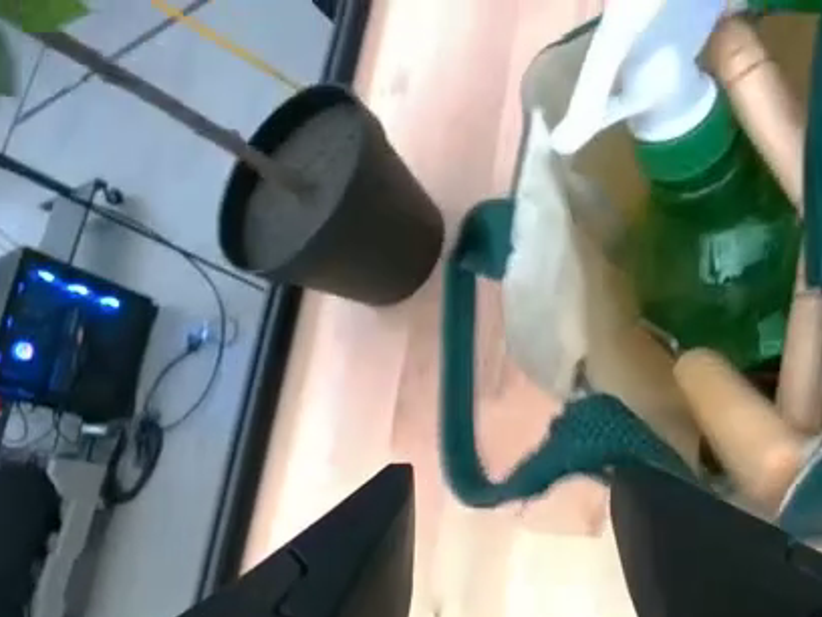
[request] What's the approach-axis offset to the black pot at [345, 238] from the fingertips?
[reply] around 25.6cm
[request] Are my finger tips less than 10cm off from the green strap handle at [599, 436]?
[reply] yes
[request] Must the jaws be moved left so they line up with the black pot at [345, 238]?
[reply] yes
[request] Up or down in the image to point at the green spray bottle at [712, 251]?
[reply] up
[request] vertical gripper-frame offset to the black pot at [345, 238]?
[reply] 0.2cm up
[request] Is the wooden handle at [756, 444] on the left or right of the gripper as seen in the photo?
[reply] right
